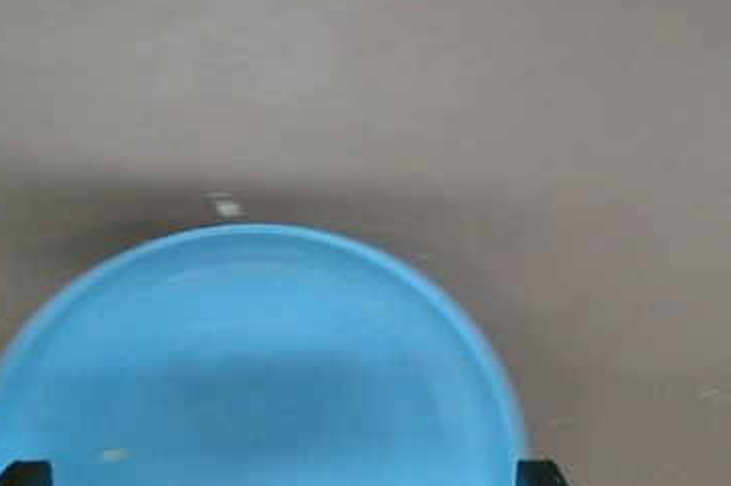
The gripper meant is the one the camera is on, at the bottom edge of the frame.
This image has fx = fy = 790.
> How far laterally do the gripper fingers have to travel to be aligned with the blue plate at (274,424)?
Left 1.4 cm.
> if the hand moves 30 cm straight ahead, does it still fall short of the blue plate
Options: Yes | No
No
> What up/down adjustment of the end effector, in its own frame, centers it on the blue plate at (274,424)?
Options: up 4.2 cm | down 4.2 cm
down 4.2 cm
